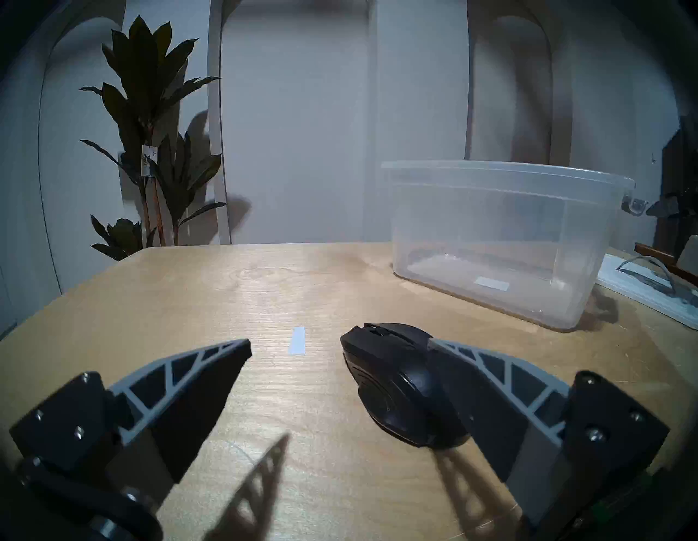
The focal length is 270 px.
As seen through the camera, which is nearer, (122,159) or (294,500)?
(294,500)

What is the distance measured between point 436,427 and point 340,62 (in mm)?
1651

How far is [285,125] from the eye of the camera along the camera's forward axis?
136.6 centimetres

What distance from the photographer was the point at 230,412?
16.7cm

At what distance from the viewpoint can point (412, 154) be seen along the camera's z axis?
1335 mm

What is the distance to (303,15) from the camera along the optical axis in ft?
3.881

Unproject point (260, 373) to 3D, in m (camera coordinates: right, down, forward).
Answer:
(-0.066, 0.082, 0.203)

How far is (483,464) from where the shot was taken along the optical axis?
0.428 feet

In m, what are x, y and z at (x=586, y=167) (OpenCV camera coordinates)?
(1.609, -0.675, 1.467)

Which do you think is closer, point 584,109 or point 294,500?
point 294,500

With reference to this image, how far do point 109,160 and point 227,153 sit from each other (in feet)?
2.318

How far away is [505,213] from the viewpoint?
0.832 ft

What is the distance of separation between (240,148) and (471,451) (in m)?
1.586

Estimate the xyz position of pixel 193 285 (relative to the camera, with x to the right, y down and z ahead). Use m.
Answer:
(-0.212, 0.023, 0.360)

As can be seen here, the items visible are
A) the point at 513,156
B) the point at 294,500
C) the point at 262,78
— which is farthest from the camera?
the point at 513,156

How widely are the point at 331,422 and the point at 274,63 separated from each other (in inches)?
64.68

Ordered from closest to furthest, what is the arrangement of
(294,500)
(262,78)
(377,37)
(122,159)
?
(294,500)
(122,159)
(377,37)
(262,78)

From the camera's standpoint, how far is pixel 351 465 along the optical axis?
13.5 cm

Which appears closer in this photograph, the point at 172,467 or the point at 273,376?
the point at 172,467

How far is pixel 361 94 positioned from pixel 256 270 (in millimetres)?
1344

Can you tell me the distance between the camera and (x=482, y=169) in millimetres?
252

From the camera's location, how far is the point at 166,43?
0.771m

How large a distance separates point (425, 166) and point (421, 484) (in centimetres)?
29.7
